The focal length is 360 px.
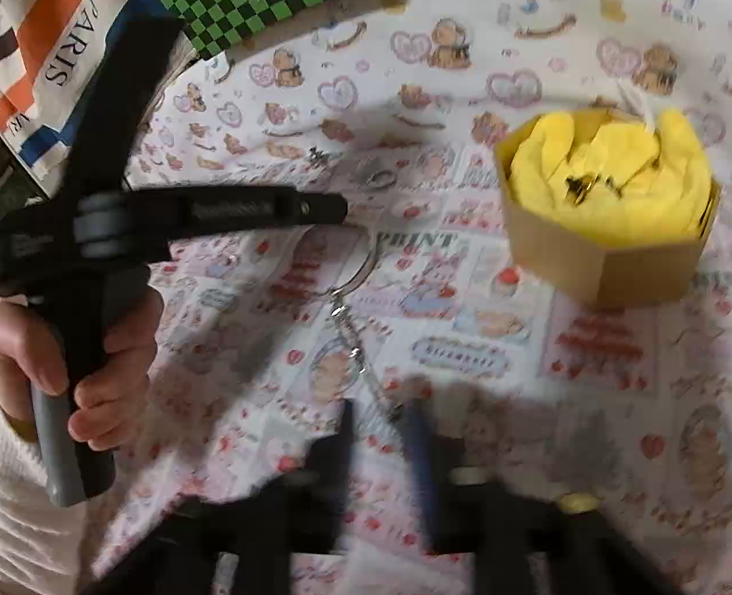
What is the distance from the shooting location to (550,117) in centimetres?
16.9

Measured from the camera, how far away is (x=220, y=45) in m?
0.211

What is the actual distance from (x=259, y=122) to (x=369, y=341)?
0.827 ft

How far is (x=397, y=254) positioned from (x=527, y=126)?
0.364 feet

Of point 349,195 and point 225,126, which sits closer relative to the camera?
point 349,195

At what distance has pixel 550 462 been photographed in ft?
0.355

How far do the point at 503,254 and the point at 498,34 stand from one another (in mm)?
138

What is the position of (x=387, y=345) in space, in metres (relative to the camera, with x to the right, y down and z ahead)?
(0.010, 0.023, 0.169)

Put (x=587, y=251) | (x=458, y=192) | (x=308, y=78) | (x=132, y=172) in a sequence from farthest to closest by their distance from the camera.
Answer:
(x=132, y=172) > (x=308, y=78) > (x=458, y=192) > (x=587, y=251)

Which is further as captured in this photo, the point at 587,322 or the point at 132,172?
the point at 132,172

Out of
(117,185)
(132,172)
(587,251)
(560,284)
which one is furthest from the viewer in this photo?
(132,172)

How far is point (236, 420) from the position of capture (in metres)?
0.176

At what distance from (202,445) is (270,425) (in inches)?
2.04

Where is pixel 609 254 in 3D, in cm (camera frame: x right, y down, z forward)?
(9.1, -1.8, 11.0)

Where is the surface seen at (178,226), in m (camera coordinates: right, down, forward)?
(-0.060, -0.023, 0.099)

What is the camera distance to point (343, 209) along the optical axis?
20.5 cm

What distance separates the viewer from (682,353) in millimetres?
105

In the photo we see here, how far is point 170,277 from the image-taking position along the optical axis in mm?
300

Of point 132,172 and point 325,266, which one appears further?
point 132,172

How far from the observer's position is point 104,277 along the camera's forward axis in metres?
0.107

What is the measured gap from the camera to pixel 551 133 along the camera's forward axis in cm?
17.0

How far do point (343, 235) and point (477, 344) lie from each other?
122 mm

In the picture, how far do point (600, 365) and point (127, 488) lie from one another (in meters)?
0.291
